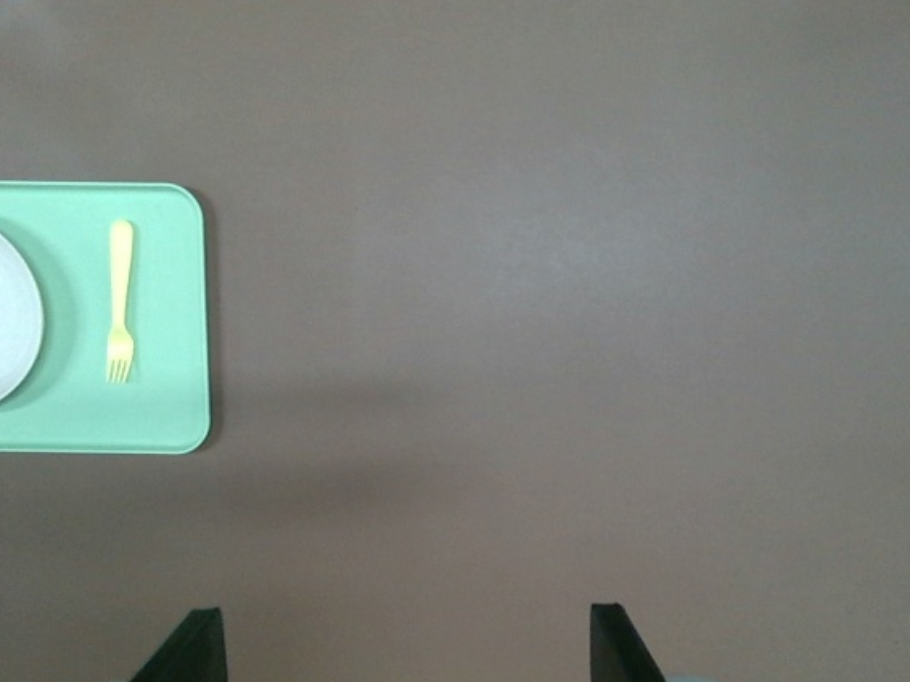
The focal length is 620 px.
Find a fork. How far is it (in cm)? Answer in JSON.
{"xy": [121, 234], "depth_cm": 60.0}
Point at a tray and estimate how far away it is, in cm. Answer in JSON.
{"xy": [65, 410], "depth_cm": 62.4}
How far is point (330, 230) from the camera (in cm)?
60.3
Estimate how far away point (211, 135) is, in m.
0.592
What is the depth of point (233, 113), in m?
0.589
